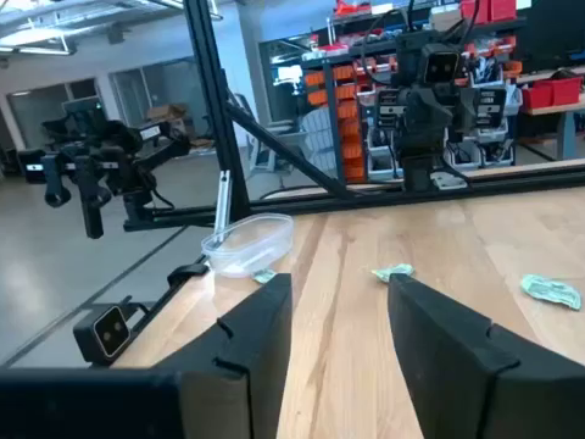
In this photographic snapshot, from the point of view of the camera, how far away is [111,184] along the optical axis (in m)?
0.836

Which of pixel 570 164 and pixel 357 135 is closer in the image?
pixel 570 164

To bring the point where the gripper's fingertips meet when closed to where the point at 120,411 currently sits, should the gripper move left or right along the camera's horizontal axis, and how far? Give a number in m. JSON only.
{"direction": "left", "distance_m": 0.029}

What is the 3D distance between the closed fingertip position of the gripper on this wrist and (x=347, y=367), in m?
0.271

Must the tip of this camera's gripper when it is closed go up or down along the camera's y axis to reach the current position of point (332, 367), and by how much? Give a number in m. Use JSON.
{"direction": "down", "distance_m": 0.116}

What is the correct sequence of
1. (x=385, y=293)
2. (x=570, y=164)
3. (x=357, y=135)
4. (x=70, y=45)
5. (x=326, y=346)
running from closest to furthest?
1. (x=326, y=346)
2. (x=385, y=293)
3. (x=570, y=164)
4. (x=357, y=135)
5. (x=70, y=45)

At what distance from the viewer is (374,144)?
2.330 meters

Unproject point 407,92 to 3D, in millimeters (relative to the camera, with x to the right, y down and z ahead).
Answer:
(161, -177, 544)

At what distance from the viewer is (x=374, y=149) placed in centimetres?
232.1

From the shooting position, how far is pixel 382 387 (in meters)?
0.323

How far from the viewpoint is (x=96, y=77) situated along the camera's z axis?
5.135 metres

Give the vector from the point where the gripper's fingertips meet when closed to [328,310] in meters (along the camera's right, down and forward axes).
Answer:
(0.028, 0.084, 0.336)

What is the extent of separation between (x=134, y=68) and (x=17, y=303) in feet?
11.452

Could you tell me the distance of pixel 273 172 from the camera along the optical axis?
3.472 metres

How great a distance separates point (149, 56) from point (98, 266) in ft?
10.587

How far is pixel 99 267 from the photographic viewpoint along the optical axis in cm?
301.4

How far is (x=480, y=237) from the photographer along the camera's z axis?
0.551 meters

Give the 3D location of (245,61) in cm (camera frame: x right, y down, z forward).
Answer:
(-54.0, -183.5, 458.6)

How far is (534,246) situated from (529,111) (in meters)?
1.898

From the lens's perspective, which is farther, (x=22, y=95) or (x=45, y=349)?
(x=22, y=95)

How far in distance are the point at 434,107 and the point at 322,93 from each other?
7.444ft

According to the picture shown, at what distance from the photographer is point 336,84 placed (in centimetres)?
259.7

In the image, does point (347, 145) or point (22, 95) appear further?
point (22, 95)

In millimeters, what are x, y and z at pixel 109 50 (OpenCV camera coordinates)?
(-2349, -2167, 5080)

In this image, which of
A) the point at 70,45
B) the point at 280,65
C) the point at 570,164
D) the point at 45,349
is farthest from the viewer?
the point at 70,45

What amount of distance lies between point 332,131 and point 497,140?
1.039 metres

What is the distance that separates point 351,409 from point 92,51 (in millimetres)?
5898
